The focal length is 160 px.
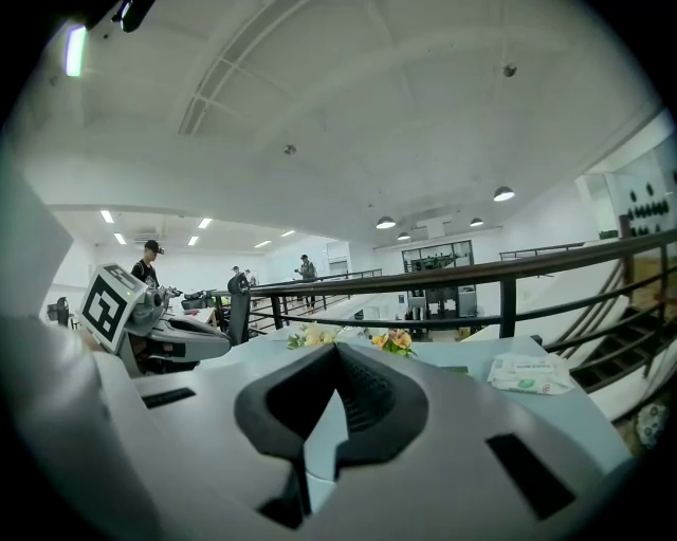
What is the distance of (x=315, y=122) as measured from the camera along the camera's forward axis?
203.0 centimetres

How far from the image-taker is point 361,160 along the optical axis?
300.2cm

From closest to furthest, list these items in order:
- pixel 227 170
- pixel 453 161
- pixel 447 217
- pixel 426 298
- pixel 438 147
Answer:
pixel 227 170, pixel 438 147, pixel 453 161, pixel 447 217, pixel 426 298

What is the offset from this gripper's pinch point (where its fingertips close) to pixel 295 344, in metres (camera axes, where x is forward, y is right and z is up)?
(0.506, -0.176, -0.271)

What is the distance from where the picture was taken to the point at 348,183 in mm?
3693

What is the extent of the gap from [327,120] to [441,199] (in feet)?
13.916

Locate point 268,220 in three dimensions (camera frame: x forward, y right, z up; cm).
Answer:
(279.0, -134.3, 88.1)

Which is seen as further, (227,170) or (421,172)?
(421,172)

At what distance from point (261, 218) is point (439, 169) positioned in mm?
4231

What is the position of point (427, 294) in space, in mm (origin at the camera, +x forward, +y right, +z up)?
(6420, 3854, -1190)

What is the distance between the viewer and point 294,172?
9.787ft

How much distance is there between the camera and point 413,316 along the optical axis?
21.462 ft

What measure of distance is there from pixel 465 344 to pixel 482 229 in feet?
21.664

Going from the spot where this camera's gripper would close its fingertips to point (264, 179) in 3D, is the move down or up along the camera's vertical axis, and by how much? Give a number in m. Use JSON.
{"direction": "up", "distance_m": 1.676}

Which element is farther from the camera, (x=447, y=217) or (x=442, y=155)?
(x=447, y=217)

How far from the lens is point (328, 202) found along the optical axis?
12.814 feet

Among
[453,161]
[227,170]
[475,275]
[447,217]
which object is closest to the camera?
[475,275]

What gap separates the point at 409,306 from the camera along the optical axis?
6741mm

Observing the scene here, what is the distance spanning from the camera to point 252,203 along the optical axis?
2477 mm

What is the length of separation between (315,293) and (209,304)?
3.037 meters

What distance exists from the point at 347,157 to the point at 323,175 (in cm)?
70.6

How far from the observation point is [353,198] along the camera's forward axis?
14.273ft

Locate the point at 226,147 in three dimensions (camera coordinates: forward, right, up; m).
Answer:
(1.910, -1.837, 1.955)

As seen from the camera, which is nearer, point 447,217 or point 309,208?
point 309,208

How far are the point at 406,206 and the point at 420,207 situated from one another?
1.820 feet

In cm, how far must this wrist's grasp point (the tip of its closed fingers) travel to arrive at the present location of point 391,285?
63.5

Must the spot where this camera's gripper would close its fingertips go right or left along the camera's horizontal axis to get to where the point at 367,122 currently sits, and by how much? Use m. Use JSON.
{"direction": "right", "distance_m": 0.477}
